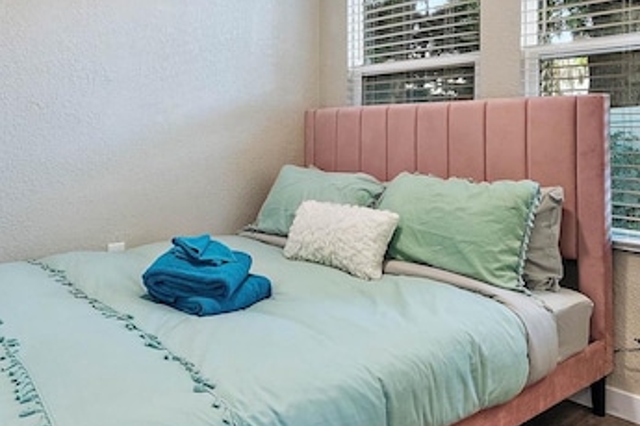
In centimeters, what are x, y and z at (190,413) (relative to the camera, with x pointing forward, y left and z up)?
(119, 26, -40)

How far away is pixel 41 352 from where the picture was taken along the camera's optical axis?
1.39 meters

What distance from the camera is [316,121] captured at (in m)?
3.32

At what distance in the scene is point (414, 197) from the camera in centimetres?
243

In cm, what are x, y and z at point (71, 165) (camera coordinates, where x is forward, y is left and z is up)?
(257, 113, 22)

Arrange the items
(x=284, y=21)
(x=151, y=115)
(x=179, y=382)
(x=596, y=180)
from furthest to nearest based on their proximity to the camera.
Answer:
(x=284, y=21)
(x=151, y=115)
(x=596, y=180)
(x=179, y=382)

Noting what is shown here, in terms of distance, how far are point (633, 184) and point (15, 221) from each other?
2.54 metres

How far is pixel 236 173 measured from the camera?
317cm

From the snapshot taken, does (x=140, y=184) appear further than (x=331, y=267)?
Yes

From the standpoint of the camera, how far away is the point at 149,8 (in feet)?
8.99

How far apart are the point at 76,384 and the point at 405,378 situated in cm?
80

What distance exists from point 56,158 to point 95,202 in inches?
10.8

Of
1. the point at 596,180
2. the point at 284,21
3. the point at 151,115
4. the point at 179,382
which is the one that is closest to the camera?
the point at 179,382

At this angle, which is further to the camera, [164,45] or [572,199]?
[164,45]

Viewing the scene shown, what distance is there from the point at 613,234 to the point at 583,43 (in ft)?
2.54

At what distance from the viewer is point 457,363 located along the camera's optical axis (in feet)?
5.60

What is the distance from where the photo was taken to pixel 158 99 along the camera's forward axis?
282cm

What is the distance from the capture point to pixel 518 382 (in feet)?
6.27

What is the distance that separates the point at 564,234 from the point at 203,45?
1.90 m

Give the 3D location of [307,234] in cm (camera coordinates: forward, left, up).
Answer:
(247, 6, -8)

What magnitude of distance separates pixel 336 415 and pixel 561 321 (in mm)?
1118

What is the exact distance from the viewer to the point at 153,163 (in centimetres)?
284

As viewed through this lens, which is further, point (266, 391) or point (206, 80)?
point (206, 80)
